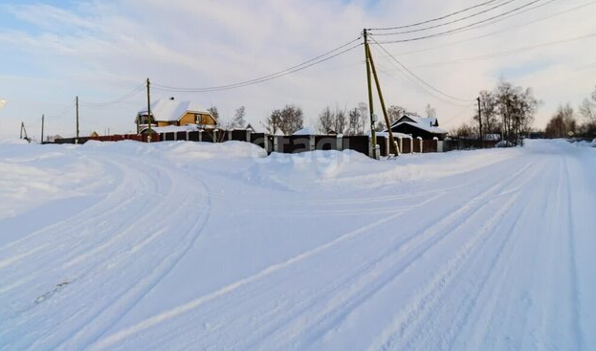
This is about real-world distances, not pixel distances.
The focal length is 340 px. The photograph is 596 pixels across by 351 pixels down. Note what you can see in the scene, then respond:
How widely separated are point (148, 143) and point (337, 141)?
14.7 meters

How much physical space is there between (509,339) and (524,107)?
240 feet

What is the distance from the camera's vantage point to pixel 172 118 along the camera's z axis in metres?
64.1

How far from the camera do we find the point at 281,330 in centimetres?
304

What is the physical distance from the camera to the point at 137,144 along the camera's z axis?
27043 mm

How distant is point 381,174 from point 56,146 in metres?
29.0

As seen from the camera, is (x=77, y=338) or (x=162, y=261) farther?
(x=162, y=261)

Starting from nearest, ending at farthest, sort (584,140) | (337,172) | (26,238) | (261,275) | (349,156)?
1. (261,275)
2. (26,238)
3. (337,172)
4. (349,156)
5. (584,140)

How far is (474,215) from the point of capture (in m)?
6.99

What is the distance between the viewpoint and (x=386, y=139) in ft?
78.7

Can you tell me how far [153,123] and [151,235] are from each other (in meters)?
63.6

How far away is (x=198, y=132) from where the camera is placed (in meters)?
30.3

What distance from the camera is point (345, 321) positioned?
316 cm

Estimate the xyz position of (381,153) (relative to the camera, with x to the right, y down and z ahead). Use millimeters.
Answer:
(5848, -1549, 23829)

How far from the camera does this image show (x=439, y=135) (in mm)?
55595

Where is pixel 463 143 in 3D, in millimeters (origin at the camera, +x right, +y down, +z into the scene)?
(21502, -4107, 43963)

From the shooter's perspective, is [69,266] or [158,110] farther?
[158,110]

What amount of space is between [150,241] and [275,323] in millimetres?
3314

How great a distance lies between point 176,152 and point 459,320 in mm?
21402

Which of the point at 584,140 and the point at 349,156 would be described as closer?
the point at 349,156

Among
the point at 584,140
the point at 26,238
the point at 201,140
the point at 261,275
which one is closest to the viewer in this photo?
the point at 261,275

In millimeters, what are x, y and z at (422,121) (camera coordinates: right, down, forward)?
(21633, -9325, 58916)

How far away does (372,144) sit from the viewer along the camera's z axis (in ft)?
64.5
